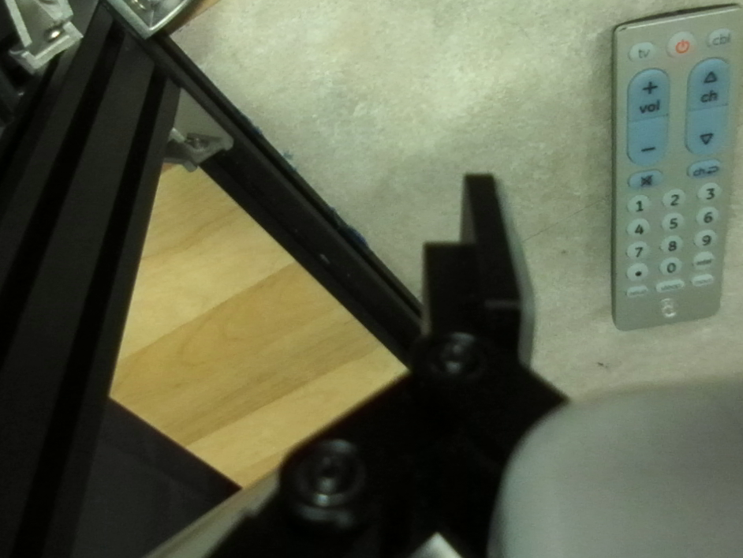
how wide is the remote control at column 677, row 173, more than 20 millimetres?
Yes

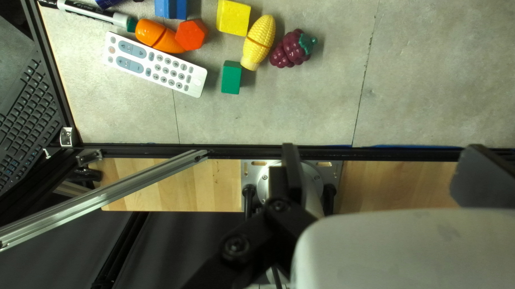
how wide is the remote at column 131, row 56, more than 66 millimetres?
No

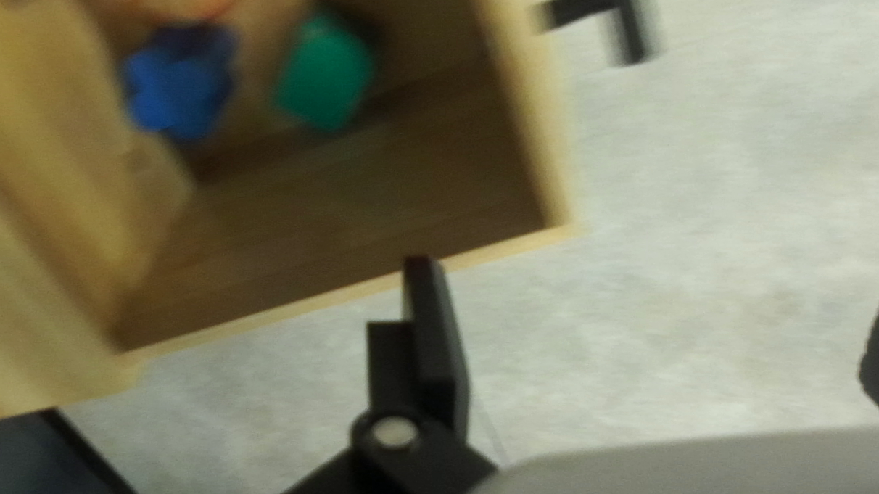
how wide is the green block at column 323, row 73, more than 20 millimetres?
Yes

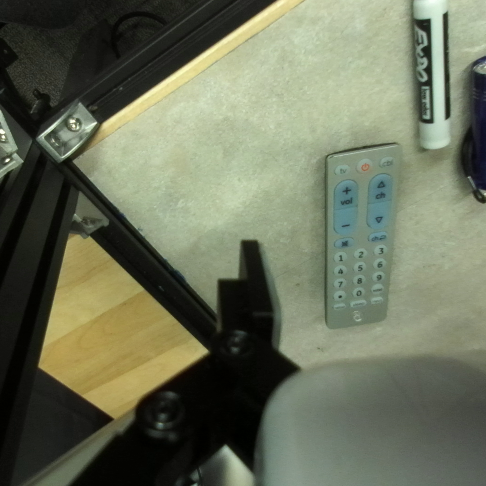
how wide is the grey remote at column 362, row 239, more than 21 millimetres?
Yes

